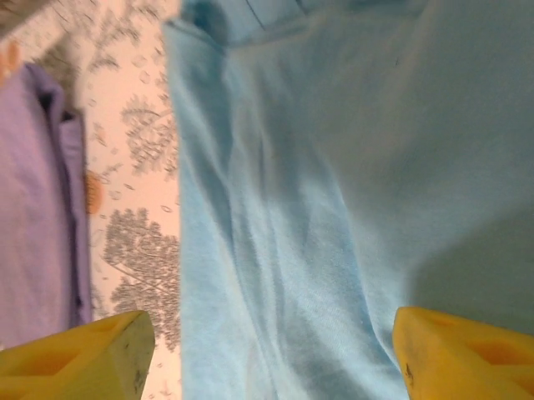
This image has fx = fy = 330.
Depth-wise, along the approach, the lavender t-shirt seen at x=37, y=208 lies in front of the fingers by 13.3 centimeters.
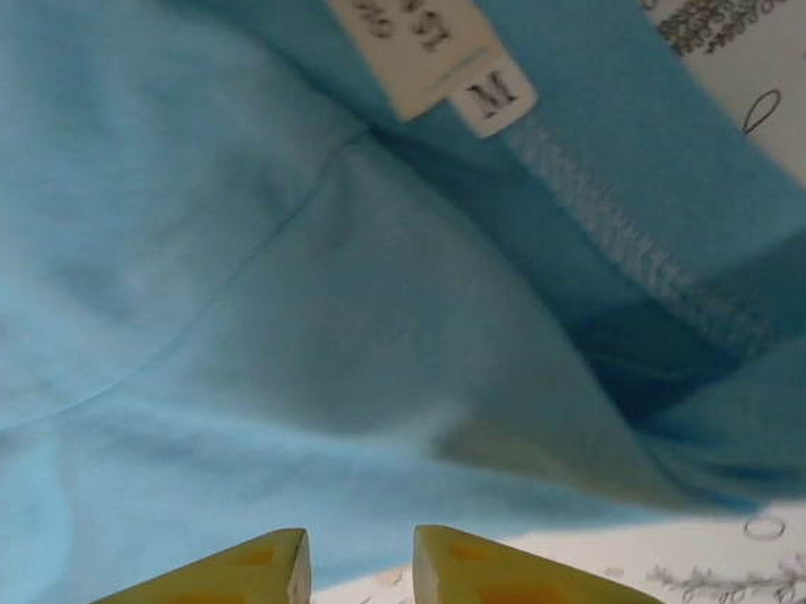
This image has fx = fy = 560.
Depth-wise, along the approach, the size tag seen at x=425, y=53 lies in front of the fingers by 2.6 centimeters.
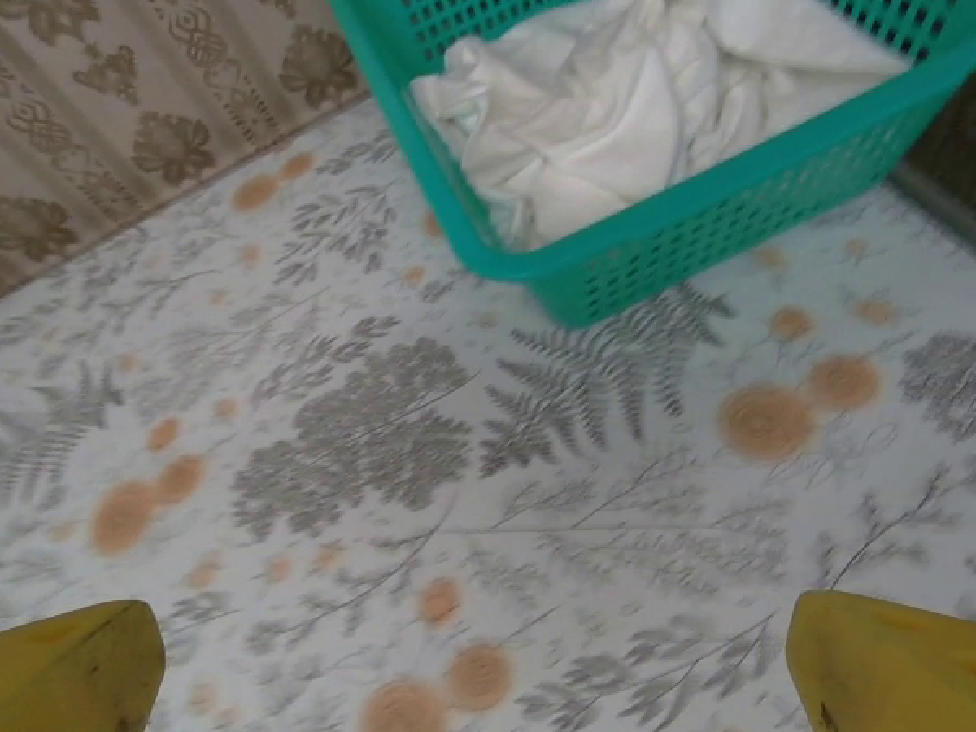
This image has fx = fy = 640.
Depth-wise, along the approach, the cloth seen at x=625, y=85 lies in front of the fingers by 30.5 centimeters.
